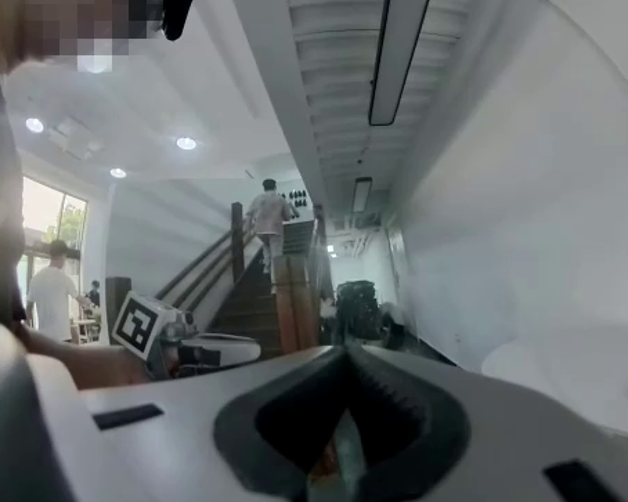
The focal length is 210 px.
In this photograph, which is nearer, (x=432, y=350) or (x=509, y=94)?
(x=509, y=94)

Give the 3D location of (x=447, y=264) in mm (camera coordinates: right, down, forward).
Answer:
(1319, 148, 1812)

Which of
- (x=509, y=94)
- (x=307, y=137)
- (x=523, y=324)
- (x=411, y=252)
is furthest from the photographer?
(x=411, y=252)

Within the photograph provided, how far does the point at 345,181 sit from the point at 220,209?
206.1 centimetres

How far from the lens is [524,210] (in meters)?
0.773

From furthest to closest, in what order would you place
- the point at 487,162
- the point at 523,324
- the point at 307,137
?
the point at 307,137, the point at 487,162, the point at 523,324

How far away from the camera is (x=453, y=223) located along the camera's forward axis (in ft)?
5.212

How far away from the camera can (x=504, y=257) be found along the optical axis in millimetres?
995

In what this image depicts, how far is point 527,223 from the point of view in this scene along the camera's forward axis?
2.509ft

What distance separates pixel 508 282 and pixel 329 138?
2114 millimetres

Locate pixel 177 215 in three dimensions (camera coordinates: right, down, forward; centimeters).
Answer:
(-163.2, -41.1, 229.5)

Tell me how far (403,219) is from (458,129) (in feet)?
6.362

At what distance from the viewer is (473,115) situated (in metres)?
1.000

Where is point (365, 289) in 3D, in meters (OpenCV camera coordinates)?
(0.880, 0.672, 3.463)

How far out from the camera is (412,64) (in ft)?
3.740

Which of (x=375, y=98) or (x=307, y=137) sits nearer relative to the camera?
(x=375, y=98)

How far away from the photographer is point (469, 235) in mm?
1361

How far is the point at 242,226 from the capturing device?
11.875ft

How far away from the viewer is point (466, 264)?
1.455 m

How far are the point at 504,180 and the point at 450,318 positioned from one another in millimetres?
1521

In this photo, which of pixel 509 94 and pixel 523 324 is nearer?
pixel 509 94

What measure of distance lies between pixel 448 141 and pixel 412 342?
295.9 centimetres

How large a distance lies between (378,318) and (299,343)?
2.780 m
